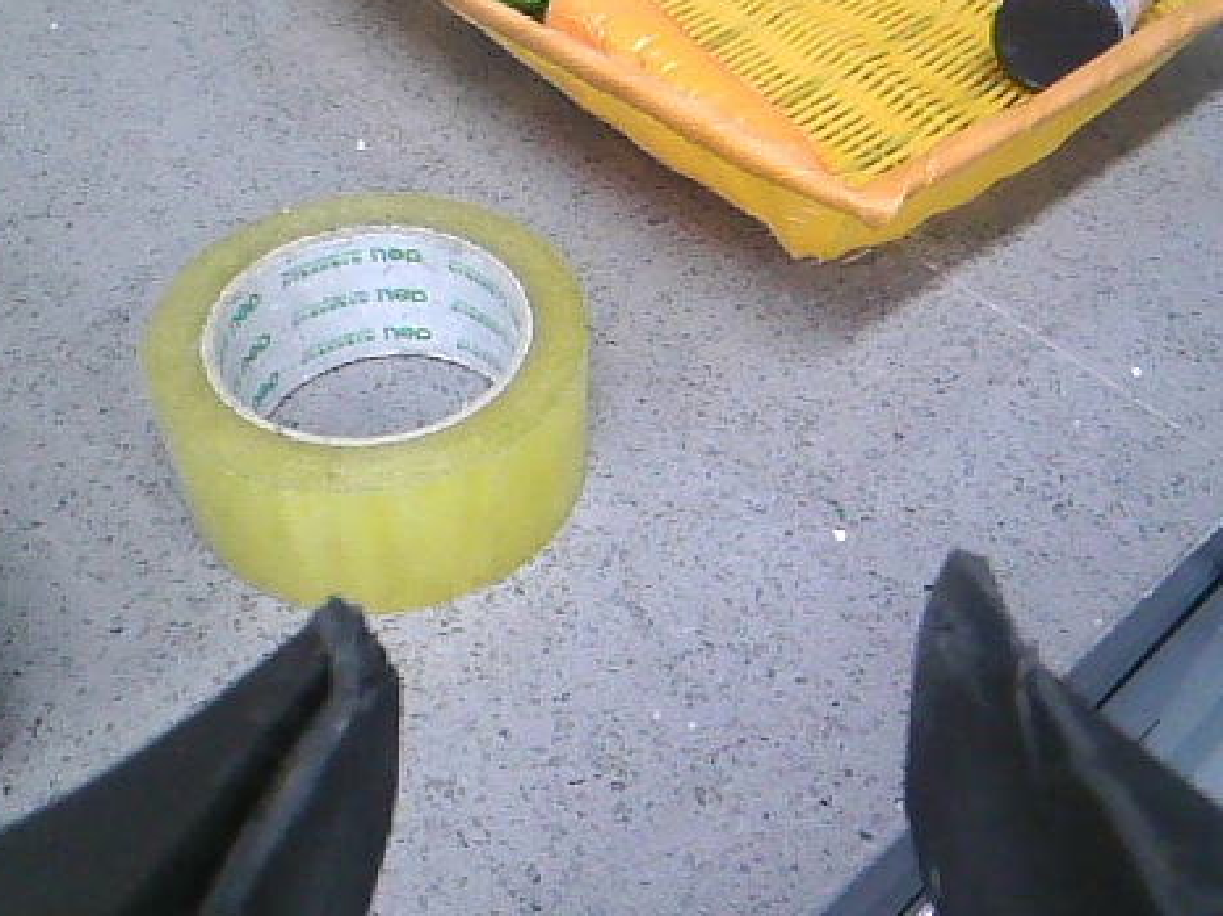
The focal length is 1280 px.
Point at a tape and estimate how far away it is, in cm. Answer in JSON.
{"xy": [405, 520], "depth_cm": 30.5}
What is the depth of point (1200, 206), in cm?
46.0
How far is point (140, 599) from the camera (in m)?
0.327
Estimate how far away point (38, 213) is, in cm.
42.6
